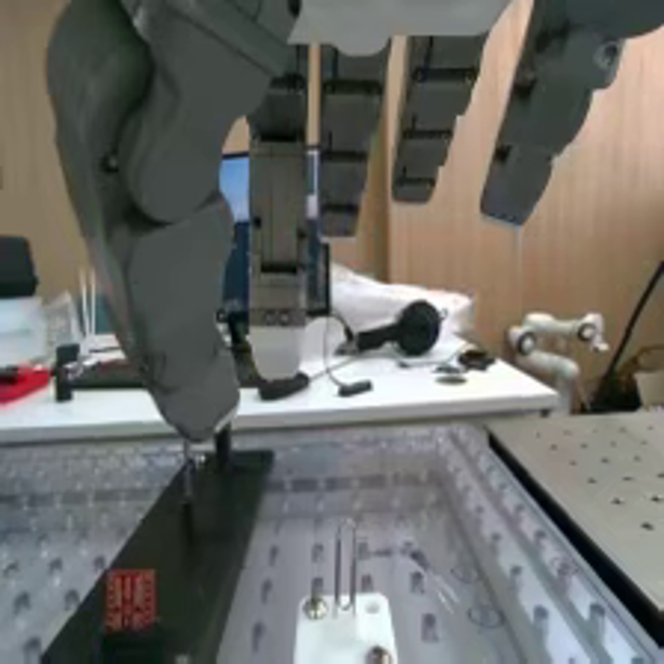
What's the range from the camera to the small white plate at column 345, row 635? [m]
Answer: Approximately 0.163 metres.
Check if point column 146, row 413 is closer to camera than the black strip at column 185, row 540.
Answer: No.
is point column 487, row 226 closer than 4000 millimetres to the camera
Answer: Yes.
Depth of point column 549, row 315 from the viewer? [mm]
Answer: Approximately 2715 millimetres.
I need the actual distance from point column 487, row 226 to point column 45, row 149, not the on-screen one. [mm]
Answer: Approximately 2824 millimetres.
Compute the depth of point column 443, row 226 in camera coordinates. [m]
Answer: Approximately 2.539 metres.
